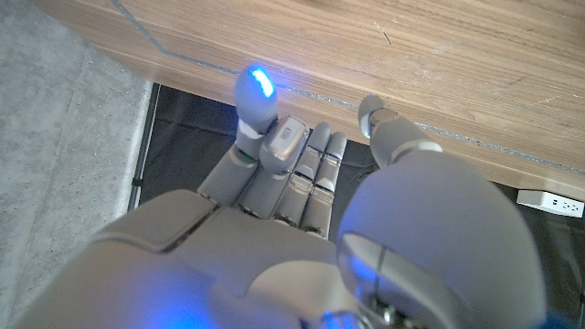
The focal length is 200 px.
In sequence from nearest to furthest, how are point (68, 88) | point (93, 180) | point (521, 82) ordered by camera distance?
point (521, 82) → point (68, 88) → point (93, 180)

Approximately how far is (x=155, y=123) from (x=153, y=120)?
0.047ft

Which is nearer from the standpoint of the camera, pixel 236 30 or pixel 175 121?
pixel 236 30

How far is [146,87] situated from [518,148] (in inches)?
39.16

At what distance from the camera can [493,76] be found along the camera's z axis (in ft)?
0.766

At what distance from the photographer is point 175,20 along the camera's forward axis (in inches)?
11.71

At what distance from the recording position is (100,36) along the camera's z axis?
0.420 meters

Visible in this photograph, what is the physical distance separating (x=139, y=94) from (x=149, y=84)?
0.046m

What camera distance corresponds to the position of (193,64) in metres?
0.431

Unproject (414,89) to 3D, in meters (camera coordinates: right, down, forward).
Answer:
(0.176, -0.113, 0.300)

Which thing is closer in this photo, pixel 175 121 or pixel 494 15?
pixel 494 15

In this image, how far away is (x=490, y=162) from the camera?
1.664 ft

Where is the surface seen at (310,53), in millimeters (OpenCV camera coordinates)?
(20, -154, 287)

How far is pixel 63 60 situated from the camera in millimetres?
446

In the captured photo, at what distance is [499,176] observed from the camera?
60.7 cm

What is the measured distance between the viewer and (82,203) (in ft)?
1.846

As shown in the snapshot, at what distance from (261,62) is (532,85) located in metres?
0.358

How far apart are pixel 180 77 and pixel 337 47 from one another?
0.449m

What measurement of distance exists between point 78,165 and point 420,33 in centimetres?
77.4

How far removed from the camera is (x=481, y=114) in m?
0.315

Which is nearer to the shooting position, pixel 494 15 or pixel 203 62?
pixel 494 15

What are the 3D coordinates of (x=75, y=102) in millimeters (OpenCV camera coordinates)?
(-532, -154, 488)

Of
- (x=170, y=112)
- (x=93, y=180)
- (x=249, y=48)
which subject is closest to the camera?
(x=249, y=48)
